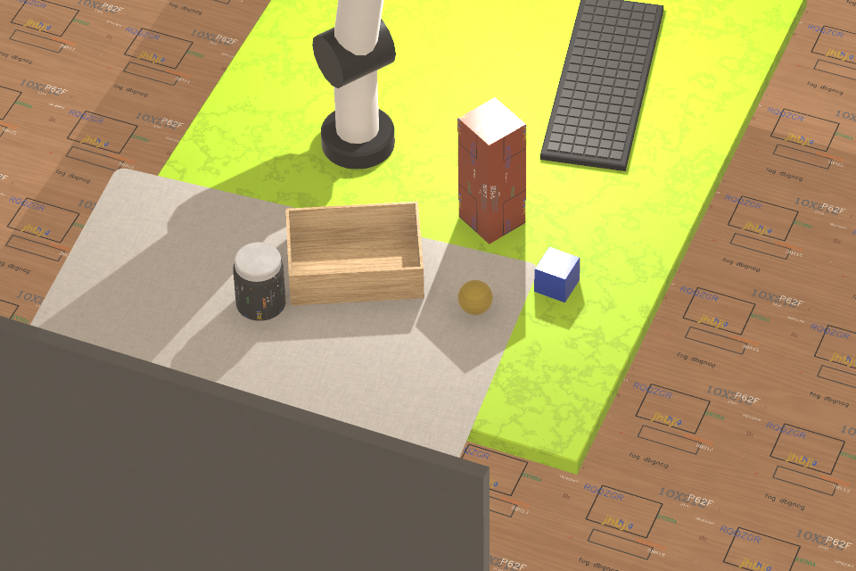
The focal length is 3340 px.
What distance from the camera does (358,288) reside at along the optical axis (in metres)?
4.80

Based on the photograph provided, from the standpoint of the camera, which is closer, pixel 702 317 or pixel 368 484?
pixel 368 484

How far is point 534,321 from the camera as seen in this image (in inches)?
188.65

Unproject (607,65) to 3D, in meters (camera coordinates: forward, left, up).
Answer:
(5.120, -0.275, 0.337)

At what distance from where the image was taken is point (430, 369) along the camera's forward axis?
4.73m

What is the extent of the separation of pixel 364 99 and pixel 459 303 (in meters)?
0.36

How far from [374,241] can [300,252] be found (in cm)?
10.9

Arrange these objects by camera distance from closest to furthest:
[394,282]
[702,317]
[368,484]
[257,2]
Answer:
1. [368,484]
2. [394,282]
3. [702,317]
4. [257,2]

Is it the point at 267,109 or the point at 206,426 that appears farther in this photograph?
the point at 267,109

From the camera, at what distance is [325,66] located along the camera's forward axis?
4.89 meters

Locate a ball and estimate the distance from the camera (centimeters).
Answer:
(475, 297), 476.5 centimeters

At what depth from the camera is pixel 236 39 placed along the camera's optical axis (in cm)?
616.5

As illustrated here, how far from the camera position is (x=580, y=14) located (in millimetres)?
5202

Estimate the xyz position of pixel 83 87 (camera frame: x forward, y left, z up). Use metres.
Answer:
(6.085, 0.627, 0.360)

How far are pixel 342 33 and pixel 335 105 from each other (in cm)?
17.2

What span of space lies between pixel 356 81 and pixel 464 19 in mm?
381

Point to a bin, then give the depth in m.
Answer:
(355, 253), 4.882 m

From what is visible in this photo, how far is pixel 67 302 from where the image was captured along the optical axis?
4.83 m

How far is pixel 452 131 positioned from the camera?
5053 mm
